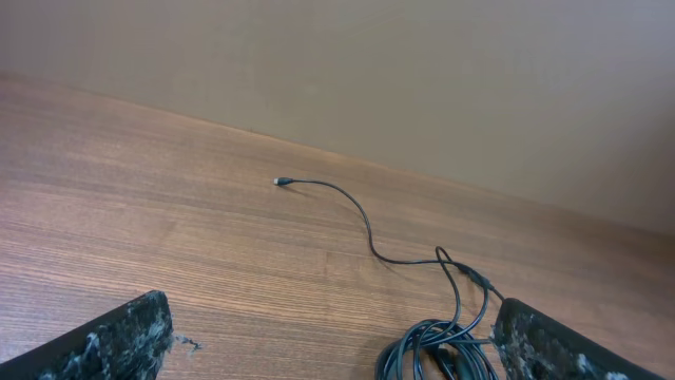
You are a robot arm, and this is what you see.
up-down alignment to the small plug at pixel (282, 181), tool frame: 0.13 meters down
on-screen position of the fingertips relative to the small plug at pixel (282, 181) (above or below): below
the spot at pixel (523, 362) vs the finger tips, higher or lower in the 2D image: lower
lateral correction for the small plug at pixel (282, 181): left
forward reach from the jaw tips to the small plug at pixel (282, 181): 0.37 meters
